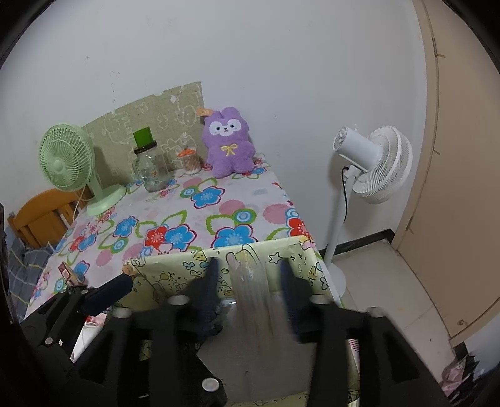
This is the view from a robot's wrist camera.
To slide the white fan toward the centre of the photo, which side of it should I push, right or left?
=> right
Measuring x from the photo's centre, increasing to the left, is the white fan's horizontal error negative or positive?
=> negative
